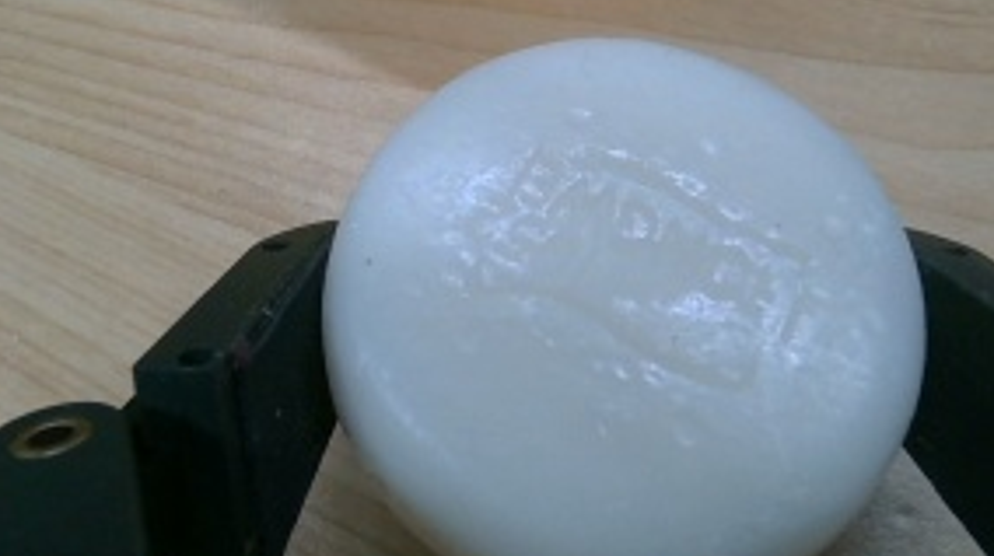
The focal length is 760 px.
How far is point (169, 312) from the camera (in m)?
0.12
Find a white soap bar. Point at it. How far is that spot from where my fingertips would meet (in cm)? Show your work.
Where the fingertips would meet: pixel (601, 288), depth ~ 11.2 cm
White soap bar: pixel (628, 302), depth ~ 7.2 cm
Forward = object depth - fingertip depth = 7.2 - 11.2 = -4.0 cm
Right of the fingertips ~ -0.1 cm
Down from the fingertips ~ -0.1 cm
Straight-line distance = sqrt(forward**2 + right**2 + down**2) = sqrt((-4.0)**2 + (-0.1)**2 + (-0.1)**2) = 4.0 cm
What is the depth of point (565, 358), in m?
0.07
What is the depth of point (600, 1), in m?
0.14
